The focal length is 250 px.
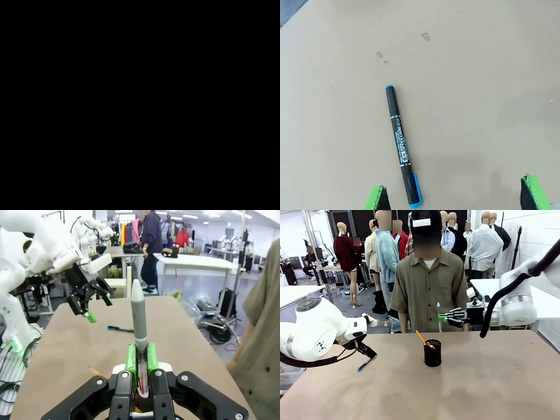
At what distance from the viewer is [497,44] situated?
0.817 ft

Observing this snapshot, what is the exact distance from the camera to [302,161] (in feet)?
0.954

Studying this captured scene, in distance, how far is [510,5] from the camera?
0.828ft

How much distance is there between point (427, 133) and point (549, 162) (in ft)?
0.423

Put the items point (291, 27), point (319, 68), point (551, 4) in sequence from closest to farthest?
point (551, 4) → point (319, 68) → point (291, 27)

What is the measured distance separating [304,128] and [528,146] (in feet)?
0.882

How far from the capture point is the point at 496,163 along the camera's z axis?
0.231 metres

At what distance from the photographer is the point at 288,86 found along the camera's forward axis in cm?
31.5

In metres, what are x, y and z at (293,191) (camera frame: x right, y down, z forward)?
(-0.173, 0.113, 0.289)

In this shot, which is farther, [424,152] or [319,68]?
[319,68]

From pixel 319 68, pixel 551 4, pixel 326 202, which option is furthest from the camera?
pixel 319 68

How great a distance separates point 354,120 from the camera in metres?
0.278

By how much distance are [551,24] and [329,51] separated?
0.272 m

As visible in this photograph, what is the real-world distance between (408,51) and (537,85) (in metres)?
0.145

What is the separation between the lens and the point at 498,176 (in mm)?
228

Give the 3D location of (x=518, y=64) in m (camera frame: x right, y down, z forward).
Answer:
(0.101, -0.044, 0.240)

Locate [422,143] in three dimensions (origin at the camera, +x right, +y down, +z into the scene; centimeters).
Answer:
(0.2, 4.0, 25.4)

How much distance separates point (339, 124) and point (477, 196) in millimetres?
175

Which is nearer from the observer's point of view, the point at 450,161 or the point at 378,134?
the point at 450,161

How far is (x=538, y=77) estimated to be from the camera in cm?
23.3

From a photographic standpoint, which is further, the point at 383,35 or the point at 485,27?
the point at 383,35

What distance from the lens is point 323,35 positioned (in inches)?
12.26

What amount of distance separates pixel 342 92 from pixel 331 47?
0.065 metres
